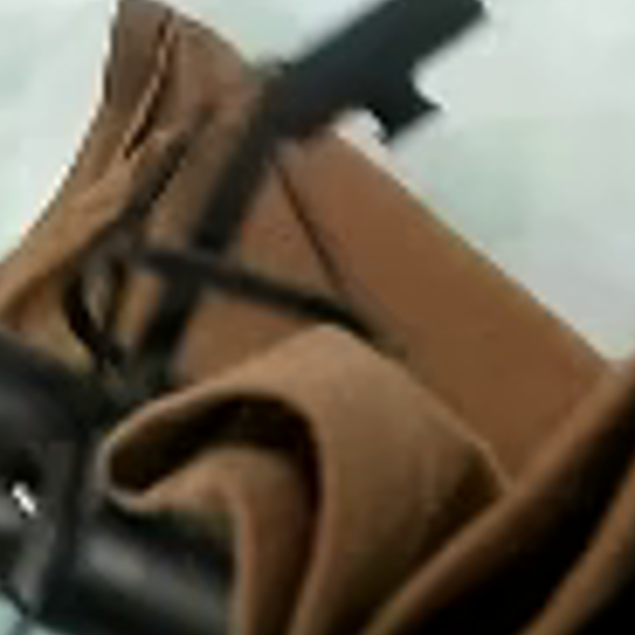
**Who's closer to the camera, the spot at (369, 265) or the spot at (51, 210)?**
the spot at (369, 265)

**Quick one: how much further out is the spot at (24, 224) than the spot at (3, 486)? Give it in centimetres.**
25.7 cm

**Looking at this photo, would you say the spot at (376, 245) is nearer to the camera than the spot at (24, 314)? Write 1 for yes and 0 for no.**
1

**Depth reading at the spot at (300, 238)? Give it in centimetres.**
52.4 cm

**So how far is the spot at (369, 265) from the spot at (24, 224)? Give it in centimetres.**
17.8 cm

